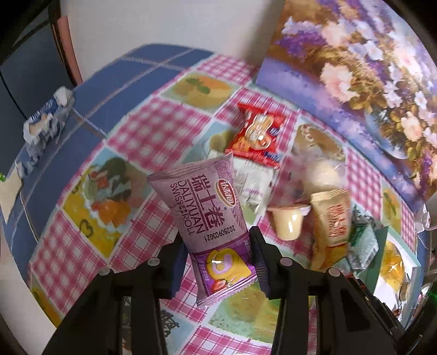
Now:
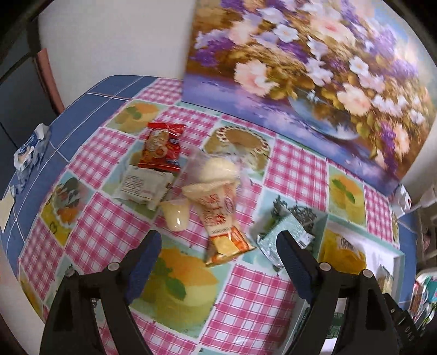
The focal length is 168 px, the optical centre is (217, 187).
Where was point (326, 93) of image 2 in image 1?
[394, 115]
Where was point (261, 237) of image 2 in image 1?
[351, 245]
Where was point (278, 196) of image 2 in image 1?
[355, 204]
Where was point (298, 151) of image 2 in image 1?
[362, 162]
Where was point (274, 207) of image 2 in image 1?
[353, 215]
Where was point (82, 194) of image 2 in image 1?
[136, 184]
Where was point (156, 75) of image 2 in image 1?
[211, 49]
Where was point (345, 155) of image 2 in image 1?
[394, 171]
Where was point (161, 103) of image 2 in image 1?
[231, 81]
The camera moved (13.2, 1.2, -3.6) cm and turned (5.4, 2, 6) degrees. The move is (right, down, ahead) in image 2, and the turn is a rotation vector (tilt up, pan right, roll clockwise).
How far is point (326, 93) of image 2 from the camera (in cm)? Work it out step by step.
Same point in image 1: (394, 115)
Lens distortion: too large to triangulate
Depth by eye ≈ 22.8 cm
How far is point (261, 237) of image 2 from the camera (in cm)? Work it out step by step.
Same point in image 1: (351, 245)
Lens distortion: too large to triangulate
Depth by eye ≈ 20.1 cm
